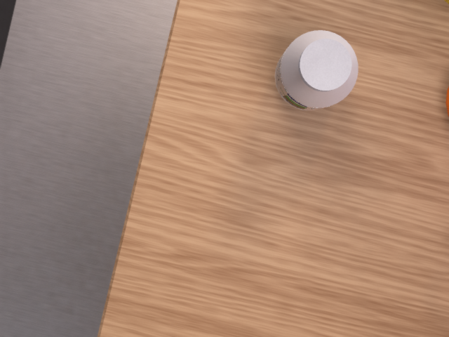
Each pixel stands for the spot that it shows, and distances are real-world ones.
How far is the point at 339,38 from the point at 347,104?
9.7 cm

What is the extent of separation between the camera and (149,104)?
1301 mm

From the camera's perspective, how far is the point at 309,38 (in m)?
0.606

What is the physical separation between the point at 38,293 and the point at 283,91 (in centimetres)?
74.1

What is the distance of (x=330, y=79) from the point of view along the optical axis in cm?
58.0

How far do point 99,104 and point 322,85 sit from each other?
2.471ft

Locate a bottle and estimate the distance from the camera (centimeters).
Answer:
(316, 71), 58.0 centimeters

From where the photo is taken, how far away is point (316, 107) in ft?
2.025

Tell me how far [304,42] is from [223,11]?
0.110 metres

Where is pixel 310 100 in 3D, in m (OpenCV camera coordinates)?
(0.052, -0.042, 0.610)

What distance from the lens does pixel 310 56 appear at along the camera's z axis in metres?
0.580

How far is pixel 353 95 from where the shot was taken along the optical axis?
2.295 feet

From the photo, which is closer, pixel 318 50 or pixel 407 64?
pixel 318 50

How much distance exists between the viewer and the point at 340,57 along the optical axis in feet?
1.903

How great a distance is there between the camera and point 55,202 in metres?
1.305

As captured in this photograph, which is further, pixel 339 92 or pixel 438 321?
pixel 438 321

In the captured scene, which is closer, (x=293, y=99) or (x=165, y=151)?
(x=293, y=99)

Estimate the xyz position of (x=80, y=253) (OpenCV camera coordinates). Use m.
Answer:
(-0.187, 0.111, 1.307)
